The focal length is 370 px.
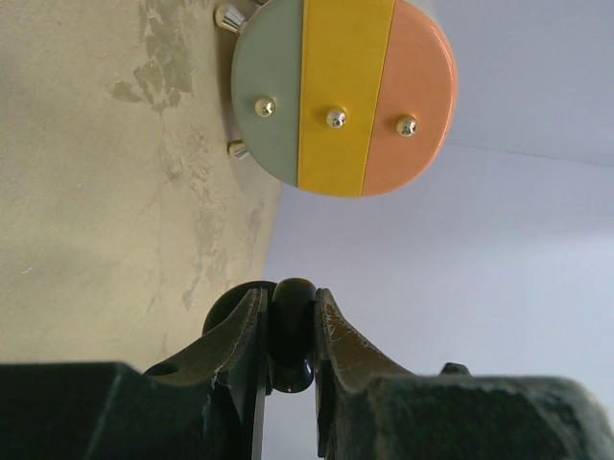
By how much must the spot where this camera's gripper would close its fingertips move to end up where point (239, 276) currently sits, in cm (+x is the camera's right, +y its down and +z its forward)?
(-11.4, 4.8, 48.0)

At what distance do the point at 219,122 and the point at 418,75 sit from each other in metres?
0.225

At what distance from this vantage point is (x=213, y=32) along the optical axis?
1.234 feet

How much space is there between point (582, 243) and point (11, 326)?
3.226 feet

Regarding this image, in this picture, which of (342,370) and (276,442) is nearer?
(342,370)

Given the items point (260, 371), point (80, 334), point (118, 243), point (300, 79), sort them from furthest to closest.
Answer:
1. point (300, 79)
2. point (118, 243)
3. point (80, 334)
4. point (260, 371)

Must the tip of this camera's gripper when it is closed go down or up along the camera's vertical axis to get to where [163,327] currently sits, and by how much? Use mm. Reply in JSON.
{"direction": "down", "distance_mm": 72}

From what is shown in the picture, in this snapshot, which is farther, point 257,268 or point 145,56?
point 257,268

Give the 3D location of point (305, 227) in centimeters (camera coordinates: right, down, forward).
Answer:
(-1.4, -1.3, 84.3)

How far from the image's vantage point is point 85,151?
0.234 m

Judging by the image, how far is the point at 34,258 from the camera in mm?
209

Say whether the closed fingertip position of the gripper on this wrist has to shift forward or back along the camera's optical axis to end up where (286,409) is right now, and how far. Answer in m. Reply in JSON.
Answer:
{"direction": "back", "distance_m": 0.104}

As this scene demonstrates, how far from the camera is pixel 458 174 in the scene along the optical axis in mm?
865

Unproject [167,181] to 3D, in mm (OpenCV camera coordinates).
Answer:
(-132, -47, 341)

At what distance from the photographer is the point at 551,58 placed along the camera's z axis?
1.966 feet

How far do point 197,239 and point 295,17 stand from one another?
25.3 centimetres

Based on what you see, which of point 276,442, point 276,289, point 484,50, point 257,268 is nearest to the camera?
point 276,442

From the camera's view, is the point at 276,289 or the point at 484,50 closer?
the point at 276,289

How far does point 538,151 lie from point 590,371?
1.580 feet

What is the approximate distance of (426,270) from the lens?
807 millimetres

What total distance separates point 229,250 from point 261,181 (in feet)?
0.534

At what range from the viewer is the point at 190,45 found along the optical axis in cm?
33.8

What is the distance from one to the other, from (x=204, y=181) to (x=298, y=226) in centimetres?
43.4

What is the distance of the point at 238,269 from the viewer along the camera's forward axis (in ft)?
2.017

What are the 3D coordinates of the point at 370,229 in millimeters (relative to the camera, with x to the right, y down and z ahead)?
(131, -8, 834)

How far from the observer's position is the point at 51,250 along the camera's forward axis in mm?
220

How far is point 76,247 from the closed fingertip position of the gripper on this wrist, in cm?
17.2
